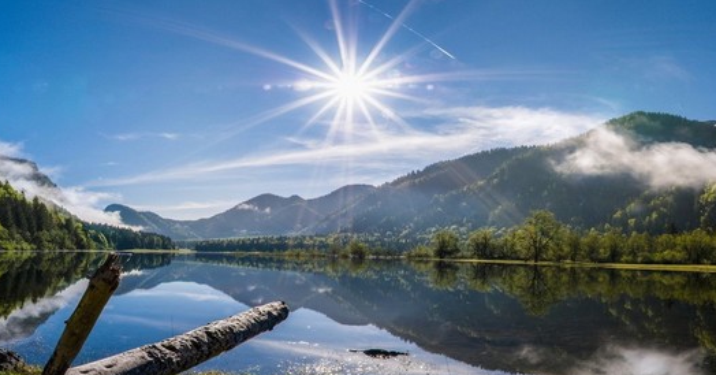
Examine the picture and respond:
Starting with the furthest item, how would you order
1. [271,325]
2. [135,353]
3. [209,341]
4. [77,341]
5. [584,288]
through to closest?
[584,288] > [271,325] > [209,341] > [135,353] > [77,341]

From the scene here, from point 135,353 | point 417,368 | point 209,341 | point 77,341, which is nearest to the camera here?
point 77,341

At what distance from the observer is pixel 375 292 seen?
239 feet

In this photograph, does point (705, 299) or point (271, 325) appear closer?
point (271, 325)

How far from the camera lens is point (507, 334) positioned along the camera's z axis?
35.2 metres

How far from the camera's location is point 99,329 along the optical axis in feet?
114

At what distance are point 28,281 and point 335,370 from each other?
199ft

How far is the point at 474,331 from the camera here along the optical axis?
36747 millimetres

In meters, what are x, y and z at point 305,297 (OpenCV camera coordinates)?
(-6.59, 13.98, 64.95)

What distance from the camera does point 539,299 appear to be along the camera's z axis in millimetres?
59064

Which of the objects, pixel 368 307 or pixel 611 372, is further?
pixel 368 307

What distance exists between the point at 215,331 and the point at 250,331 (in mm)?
2098

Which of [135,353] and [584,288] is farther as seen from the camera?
[584,288]

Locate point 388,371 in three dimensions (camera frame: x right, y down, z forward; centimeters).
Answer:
(145, 864, 2386)

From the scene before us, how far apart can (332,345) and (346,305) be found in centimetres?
2482

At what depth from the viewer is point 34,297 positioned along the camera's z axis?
4956cm

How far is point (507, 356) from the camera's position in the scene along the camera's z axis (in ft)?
91.0

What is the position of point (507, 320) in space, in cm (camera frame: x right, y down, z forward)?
(1239, 1106, 4189)

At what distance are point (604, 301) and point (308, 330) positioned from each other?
36285 mm

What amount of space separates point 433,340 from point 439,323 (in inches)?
300

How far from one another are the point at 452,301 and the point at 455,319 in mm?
15110

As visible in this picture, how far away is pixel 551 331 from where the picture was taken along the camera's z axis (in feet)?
119

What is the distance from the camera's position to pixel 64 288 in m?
62.8
